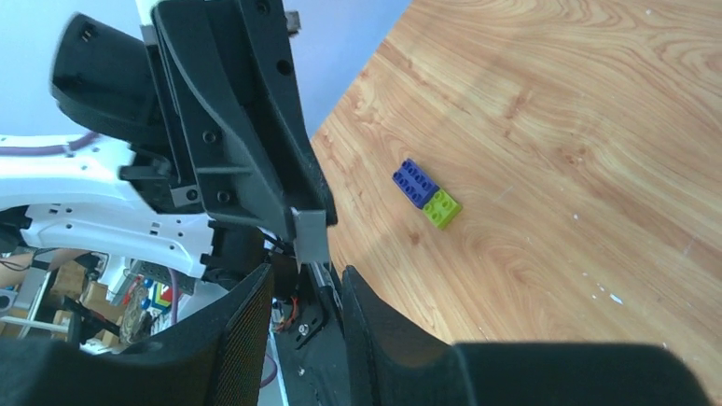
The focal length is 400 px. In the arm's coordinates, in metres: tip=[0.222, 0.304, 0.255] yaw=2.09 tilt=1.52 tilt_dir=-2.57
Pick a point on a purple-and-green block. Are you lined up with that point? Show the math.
Purple-and-green block: at (425, 194)
Where the gripper would land if it went straight down: (570, 381)
Error right in the image ≈ -0.072 m
Error up in the image ≈ 0.202 m
Image right, in the arm's axes = (cos(yaw), sin(yaw)) = (cos(2.09), sin(2.09)) = (-0.496, 0.868)
Image up, in the arm's axes = (-sin(yaw), cos(yaw)) = (-0.868, -0.496)
Move = error right · image right + error up · image up = -0.072 · (-0.496, 0.868) + 0.202 · (-0.868, -0.496) = (-0.140, -0.163) m
Goal = tip + move = (0.222, 0.304) + (-0.140, -0.163) = (0.082, 0.141) m
Distance to move = √((-0.140)² + (-0.163)²) = 0.215 m
Lined up (within 0.02 m)? 0.215 ≥ 0.02, so no
